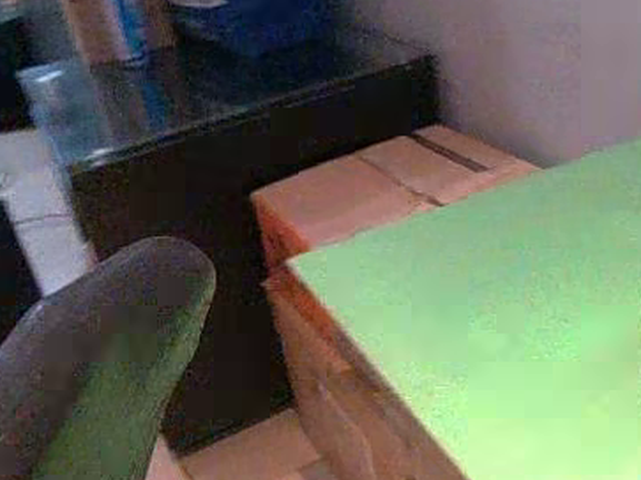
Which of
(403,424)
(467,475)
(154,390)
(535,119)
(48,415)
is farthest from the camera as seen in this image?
(535,119)

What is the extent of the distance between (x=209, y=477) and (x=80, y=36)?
2.208 ft

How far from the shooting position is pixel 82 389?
0.069 meters

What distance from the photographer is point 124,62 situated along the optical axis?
107.3cm

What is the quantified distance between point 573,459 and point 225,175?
0.594m

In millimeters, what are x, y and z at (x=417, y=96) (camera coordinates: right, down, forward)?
(131, -194, 964)

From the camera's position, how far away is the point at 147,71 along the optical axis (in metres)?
1.028

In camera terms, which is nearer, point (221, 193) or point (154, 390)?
point (154, 390)

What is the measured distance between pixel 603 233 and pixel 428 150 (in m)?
0.378

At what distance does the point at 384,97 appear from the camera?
0.940 meters

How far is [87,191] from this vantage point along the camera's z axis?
0.827 m

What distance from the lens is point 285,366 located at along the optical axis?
3.531 ft

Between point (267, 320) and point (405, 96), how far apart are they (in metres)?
0.364

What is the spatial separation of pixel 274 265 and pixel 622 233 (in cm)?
46.9

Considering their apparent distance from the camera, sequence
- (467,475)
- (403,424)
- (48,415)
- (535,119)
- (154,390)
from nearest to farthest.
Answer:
(48,415) < (154,390) < (467,475) < (403,424) < (535,119)

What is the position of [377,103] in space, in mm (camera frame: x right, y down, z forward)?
(74, -178, 938)

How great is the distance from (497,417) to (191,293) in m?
0.361

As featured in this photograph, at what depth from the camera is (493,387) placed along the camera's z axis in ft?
1.445

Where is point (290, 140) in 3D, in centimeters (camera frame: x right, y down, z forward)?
(-3.8, -12.4, 90.4)

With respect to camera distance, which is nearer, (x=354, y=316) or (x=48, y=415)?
(x=48, y=415)

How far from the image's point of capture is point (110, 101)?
37.29 inches

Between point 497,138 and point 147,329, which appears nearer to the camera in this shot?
point 147,329

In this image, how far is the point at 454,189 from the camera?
831mm
